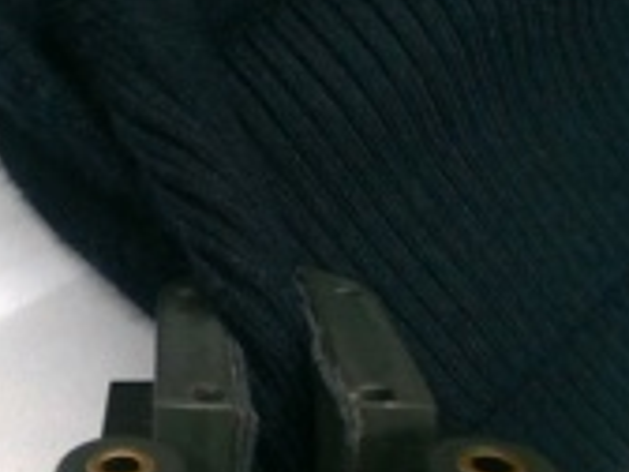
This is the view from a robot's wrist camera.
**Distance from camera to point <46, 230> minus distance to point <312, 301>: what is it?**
0.03 m

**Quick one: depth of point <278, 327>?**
0.09 m

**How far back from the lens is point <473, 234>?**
0.14 m

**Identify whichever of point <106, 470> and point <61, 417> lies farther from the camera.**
point <61, 417>

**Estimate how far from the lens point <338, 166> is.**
0.13 m

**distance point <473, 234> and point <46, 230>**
0.07 m

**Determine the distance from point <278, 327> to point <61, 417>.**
0.06 m

